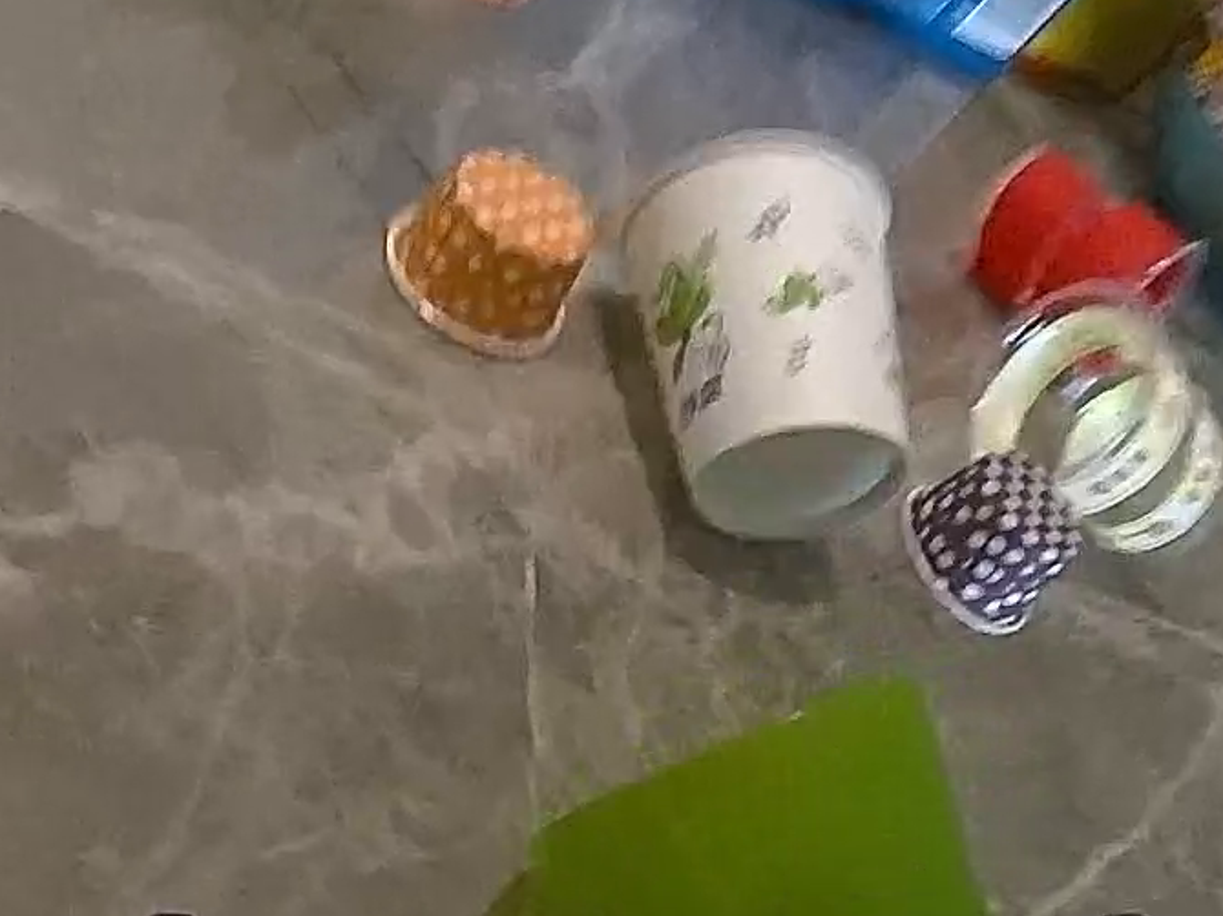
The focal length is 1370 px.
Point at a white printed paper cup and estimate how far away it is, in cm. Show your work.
Pixel: (760, 249)
Edge pixels: (749, 134), (779, 538)
Size in pixels = √((779 - 749)² + (538 - 134)²) = 405 px
Actual size ≈ 10.1 cm
Distance from the camera = focal length · actual size / size in pixels = 1370 · 10.1 / 405 = 34.2 cm
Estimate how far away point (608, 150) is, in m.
0.41
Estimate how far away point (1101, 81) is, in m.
0.74
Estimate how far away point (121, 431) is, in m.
0.25
